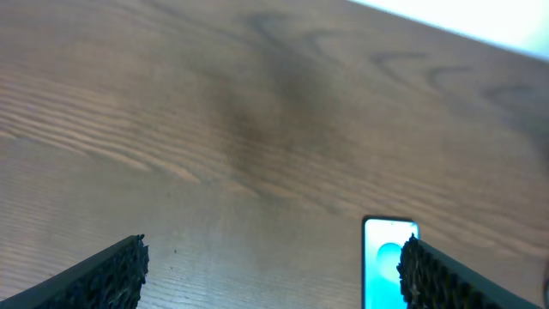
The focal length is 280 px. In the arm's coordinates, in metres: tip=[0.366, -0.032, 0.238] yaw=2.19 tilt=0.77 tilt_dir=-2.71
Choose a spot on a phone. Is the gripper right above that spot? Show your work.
Phone: pixel (388, 231)
Going straight down, the gripper lands at: (237, 243)
Gap right in the picture ≈ 0.189 m
Gap up in the picture ≈ 0.016 m
Picture right, in the arm's axes = (cos(yaw), sin(yaw)) = (cos(2.19), sin(2.19)) = (-0.580, 0.814)
Picture up, in the arm's axes = (-sin(yaw), cos(yaw)) = (-0.814, -0.580)
Move = gap right · picture right + gap up · picture up = 0.189 · (-0.580, 0.814) + 0.016 · (-0.814, -0.580) = (-0.123, 0.145) m
Goal = tip + move = (0.366, -0.032) + (-0.123, 0.145) = (0.243, 0.113) m
Distance to move = √((-0.123)² + 0.145²) = 0.190 m
Lined up (within 0.02 m)? 0.190 ≥ 0.02, so no
